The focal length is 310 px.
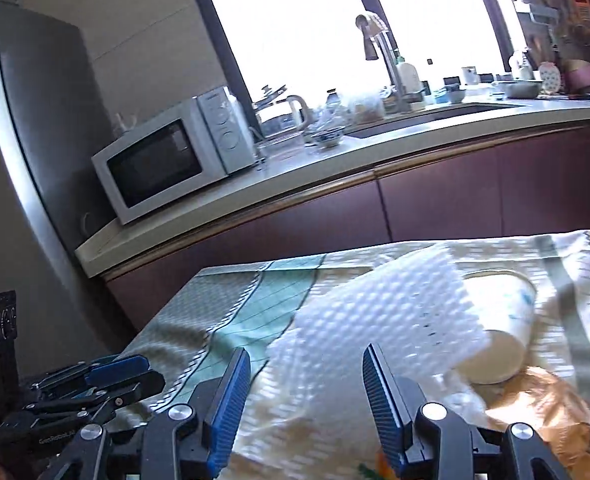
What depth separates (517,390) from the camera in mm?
148

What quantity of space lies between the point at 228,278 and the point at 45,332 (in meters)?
0.642

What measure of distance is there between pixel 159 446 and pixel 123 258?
0.721 m

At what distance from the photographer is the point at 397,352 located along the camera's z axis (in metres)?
0.147

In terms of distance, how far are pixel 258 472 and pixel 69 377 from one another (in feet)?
0.558

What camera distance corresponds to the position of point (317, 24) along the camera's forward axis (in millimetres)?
1081

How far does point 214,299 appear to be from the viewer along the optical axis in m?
0.419

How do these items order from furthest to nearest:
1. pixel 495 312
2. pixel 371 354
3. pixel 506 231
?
1. pixel 506 231
2. pixel 495 312
3. pixel 371 354

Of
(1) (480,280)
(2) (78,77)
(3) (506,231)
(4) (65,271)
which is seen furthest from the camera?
(2) (78,77)

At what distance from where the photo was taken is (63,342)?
0.638 metres

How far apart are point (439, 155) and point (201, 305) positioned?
0.586 metres

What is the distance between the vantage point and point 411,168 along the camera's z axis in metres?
0.644

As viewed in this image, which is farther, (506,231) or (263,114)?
(263,114)

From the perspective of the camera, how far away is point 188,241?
0.665 m

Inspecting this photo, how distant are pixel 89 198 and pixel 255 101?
67.0 cm

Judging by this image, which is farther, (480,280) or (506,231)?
(506,231)

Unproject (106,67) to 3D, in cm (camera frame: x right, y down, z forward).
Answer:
(-76.7, -73.5, 94.8)

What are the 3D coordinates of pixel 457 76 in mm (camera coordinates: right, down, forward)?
(673, -720, 1050)

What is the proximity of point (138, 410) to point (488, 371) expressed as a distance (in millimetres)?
323

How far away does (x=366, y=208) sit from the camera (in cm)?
67.2

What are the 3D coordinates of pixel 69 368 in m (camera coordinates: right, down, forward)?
(-0.194, 0.101, 0.192)

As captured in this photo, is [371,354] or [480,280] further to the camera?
[480,280]

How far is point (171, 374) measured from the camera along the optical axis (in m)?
0.299
